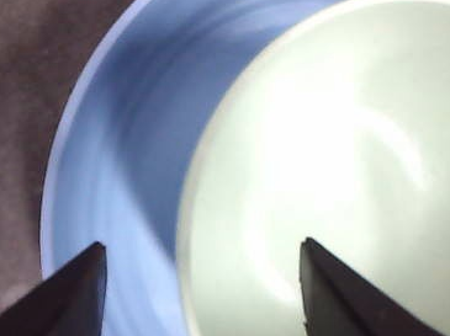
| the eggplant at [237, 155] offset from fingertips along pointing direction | eggplant not found |
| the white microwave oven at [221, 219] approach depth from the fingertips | can't see any white microwave oven |
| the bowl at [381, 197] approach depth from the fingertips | 8.2 cm |
